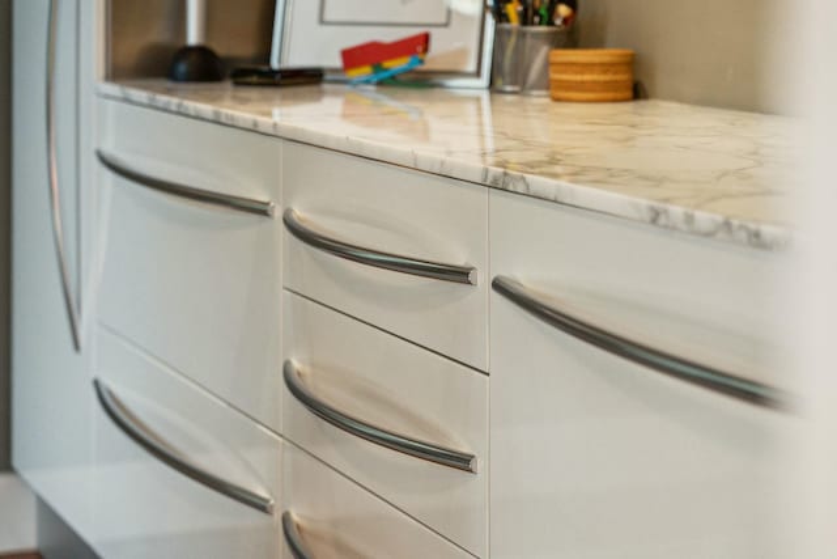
Which is closer to the camera if you compare the wicker basket at pixel <591, 75> and point <56, 327>?
The wicker basket at pixel <591, 75> is nearer the lens.
Roughly how far is the dark phone at pixel <276, 76> from the wicker basket at pixel <591, 75> in the actual scene?
Just about 0.50m.
What distance separates the black rounded object at pixel <196, 64> from the camera?
That's 2.69m.
Could you tell me how far apart the stainless steel cup at pixel <526, 56> and the black rounded object at pixel <196, 64> really are?
Just about 0.50m.
Please report the distance between the lens and the dark phone at pixel <276, 76>.
That's 2.66m.
Compute the depth of point <366, 62> in camera coordinates.
Its depth is about 2.69m.
